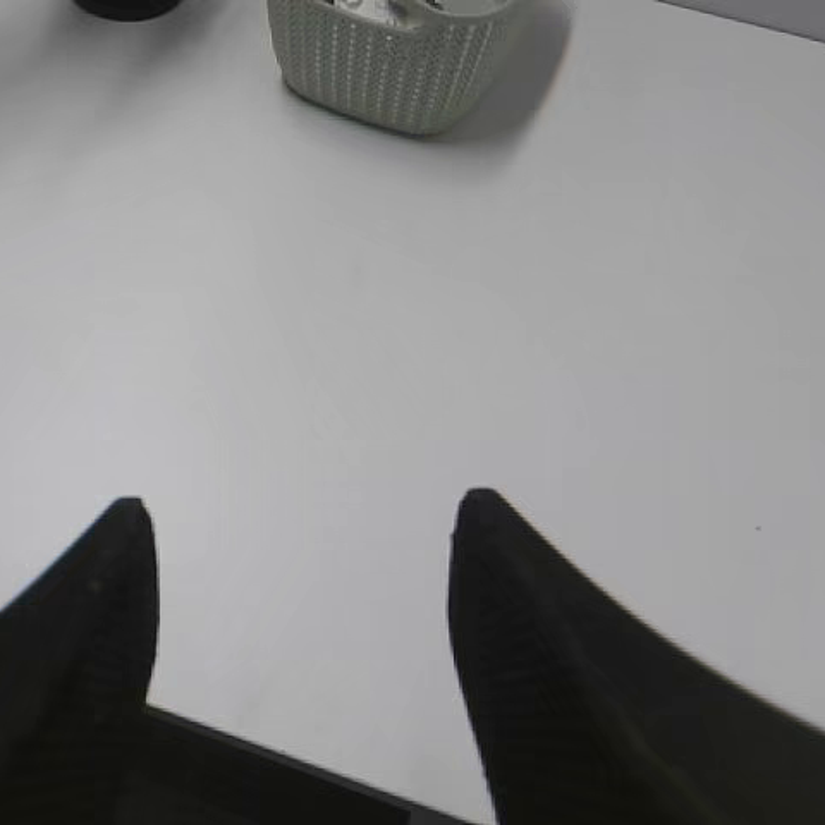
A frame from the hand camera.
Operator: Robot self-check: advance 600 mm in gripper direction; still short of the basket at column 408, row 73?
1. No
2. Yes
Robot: 1
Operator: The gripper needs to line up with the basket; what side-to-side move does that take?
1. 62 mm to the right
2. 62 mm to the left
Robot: 1
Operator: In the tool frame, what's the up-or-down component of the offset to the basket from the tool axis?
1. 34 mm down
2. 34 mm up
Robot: 2
